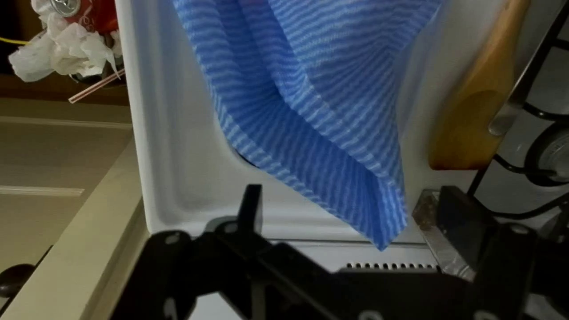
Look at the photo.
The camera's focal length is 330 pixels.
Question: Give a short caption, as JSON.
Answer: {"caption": "A gripper above a striped blue cloth in a white tray"}

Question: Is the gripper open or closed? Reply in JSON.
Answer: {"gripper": "open"}

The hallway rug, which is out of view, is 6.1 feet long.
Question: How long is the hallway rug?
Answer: 6.1 feet long

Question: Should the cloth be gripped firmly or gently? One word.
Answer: Gently

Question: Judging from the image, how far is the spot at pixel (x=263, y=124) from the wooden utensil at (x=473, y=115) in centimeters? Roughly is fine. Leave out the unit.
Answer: 21

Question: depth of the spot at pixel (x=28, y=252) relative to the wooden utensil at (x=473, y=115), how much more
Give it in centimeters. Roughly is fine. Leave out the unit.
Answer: 30

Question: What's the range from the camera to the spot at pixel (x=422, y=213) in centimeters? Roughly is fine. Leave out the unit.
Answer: 36

